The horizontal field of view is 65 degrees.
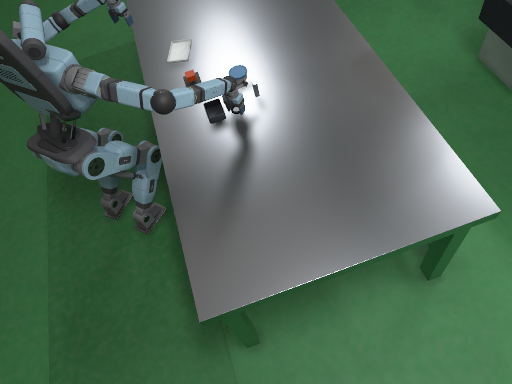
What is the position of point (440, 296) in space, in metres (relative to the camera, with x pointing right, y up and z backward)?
(1.022, -0.579, -2.207)

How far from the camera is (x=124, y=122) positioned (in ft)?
11.008

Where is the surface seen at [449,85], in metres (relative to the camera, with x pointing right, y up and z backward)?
(1.457, 0.802, -3.000)

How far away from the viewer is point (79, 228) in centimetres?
284.7

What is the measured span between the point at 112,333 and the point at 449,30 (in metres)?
3.430

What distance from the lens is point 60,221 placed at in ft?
9.542

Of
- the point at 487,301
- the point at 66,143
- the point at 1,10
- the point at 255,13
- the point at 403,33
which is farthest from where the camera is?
the point at 1,10

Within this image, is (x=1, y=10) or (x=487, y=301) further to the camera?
(x=1, y=10)

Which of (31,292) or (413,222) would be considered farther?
(31,292)

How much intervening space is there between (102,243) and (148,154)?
0.775 metres

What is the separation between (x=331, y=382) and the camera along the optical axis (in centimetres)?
206.9

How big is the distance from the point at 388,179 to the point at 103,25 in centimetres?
373.0

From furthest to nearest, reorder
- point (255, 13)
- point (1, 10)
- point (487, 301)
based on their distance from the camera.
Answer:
point (1, 10), point (255, 13), point (487, 301)

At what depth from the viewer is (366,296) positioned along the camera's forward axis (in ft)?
7.455

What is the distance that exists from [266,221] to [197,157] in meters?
0.511

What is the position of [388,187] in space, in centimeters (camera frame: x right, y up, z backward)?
(56.3, 1.9, -169.2)

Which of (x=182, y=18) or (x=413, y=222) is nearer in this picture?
(x=413, y=222)

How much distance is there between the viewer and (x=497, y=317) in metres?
2.104

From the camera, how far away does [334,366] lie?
6.912ft

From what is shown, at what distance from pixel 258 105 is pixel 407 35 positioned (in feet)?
6.587

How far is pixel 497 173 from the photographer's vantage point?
254.8 centimetres

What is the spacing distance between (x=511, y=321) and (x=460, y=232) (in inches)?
28.75

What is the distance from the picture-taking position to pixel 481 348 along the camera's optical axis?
2039 mm
